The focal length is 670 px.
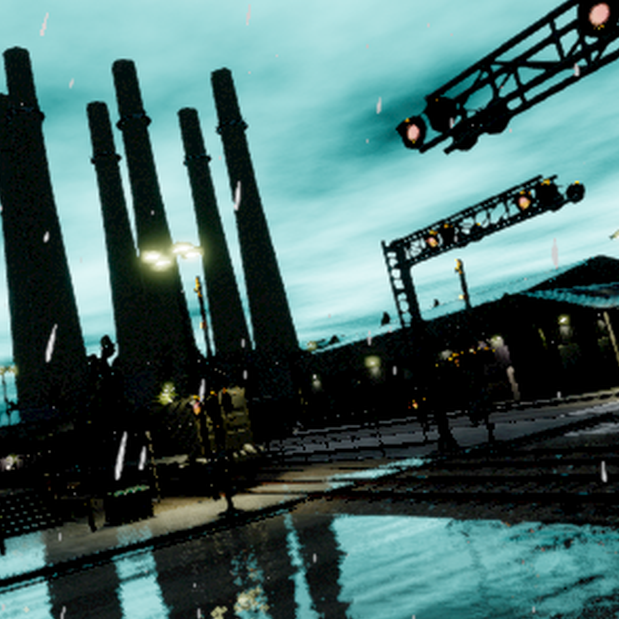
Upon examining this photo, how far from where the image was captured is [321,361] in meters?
73.0

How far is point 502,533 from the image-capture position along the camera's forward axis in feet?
46.3

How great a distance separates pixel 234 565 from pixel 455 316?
1794 inches

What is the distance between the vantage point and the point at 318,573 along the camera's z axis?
13.1 meters

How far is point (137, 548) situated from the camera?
1856 centimetres

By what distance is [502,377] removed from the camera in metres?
57.8

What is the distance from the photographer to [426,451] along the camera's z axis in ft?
98.4

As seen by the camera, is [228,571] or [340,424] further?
[340,424]

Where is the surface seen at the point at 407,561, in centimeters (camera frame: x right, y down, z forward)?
(170, 474, 1309)

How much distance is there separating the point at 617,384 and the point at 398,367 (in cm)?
1718

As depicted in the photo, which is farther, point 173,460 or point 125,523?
point 173,460

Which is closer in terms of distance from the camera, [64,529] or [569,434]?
[64,529]

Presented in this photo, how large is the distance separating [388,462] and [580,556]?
54.7 ft

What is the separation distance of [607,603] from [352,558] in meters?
5.53

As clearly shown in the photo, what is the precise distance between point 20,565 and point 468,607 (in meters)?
13.5

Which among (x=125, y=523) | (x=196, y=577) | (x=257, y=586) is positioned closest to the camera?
(x=257, y=586)

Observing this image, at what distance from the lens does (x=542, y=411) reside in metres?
44.8

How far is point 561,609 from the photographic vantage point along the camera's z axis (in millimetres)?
9421

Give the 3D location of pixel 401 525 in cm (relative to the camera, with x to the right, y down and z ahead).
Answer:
(200, 515, 1652)

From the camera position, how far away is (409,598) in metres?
10.8

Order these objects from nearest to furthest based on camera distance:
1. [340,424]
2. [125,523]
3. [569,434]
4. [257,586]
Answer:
[257,586] → [125,523] → [569,434] → [340,424]

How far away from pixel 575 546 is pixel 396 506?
22.1 ft

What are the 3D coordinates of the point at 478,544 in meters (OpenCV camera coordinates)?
(3.08, 4.51, 13.55)
